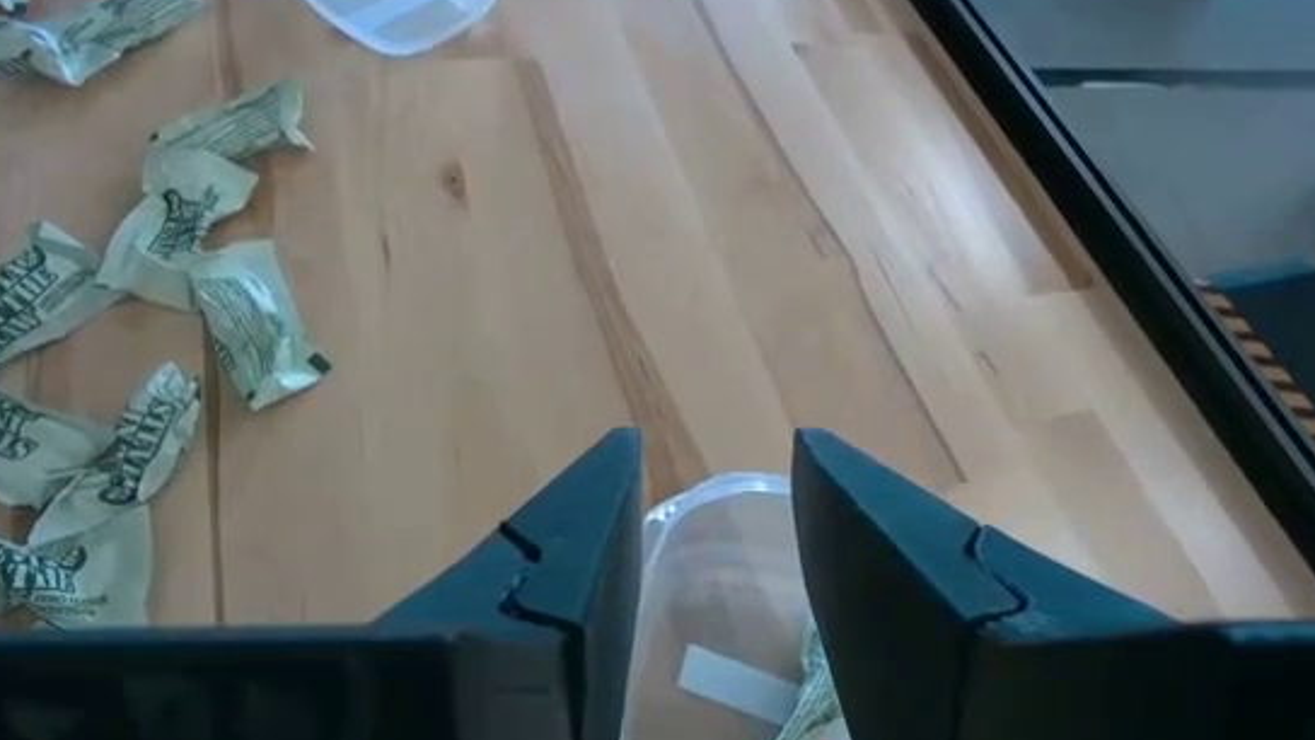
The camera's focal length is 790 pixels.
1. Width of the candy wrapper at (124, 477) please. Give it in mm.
To grasp the candy wrapper at (124, 477), the gripper must open about 18 millimeters.
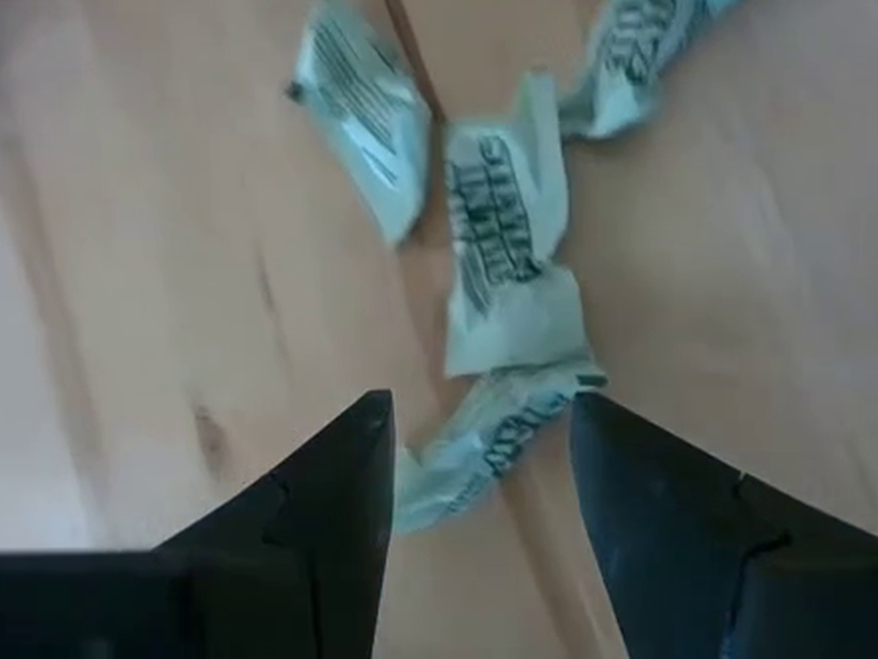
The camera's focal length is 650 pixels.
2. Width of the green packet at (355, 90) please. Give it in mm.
To grasp the green packet at (355, 90), the gripper must open about 24 millimeters.
